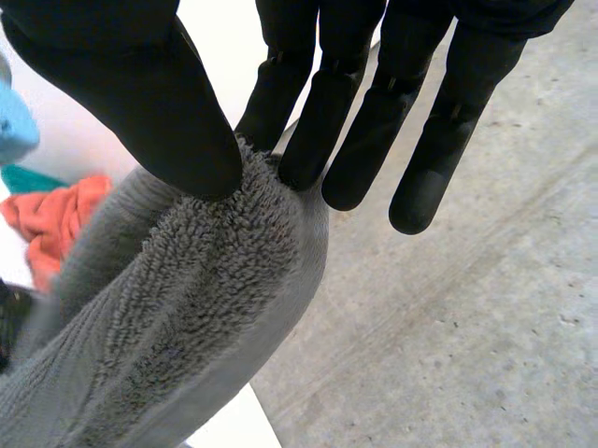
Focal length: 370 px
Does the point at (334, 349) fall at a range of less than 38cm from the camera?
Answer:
no
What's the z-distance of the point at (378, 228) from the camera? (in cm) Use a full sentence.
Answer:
In this image, the depth of the point at (378, 228) is roughly 82.1cm.
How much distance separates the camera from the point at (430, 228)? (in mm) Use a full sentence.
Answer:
Measured from the camera, the point at (430, 228) is 769mm away.
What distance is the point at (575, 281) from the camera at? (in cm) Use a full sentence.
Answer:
The z-distance from the camera to the point at (575, 281) is 62.7cm.
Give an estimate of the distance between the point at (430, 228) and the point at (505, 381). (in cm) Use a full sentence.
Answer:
Measured point to point, the point at (430, 228) and the point at (505, 381) are 30.7cm apart.
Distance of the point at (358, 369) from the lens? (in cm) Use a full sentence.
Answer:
The point at (358, 369) is at a depth of 73.5cm.
